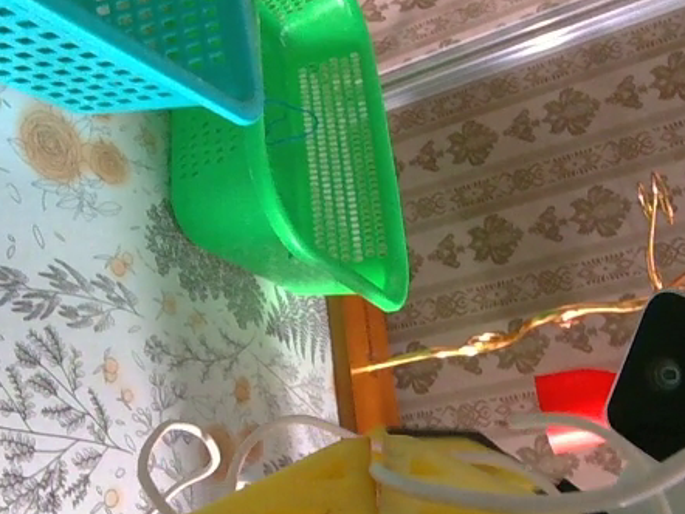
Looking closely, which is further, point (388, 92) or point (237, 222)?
point (388, 92)

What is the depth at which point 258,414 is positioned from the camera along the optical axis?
0.46 metres

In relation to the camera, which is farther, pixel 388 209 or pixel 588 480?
pixel 588 480

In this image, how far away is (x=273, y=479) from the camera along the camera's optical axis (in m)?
0.08

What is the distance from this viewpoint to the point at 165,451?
36.3 centimetres

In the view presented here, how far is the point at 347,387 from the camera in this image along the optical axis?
1.965 feet

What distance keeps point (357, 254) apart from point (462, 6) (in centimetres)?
38.0

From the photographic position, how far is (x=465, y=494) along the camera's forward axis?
7.1cm

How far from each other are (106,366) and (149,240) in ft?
0.30

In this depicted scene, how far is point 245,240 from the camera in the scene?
1.336 ft

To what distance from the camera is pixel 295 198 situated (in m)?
0.61

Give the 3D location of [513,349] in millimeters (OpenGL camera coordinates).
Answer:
(213, -114, -742)

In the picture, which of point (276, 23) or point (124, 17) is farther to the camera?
point (276, 23)

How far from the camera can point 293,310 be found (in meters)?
0.56

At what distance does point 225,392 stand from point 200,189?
0.474ft

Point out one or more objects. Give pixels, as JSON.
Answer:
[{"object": "whitish cord", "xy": [177, 429]}]

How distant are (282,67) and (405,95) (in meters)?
0.26

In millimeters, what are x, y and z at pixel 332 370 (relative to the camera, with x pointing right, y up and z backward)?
(-10, -113, -602)
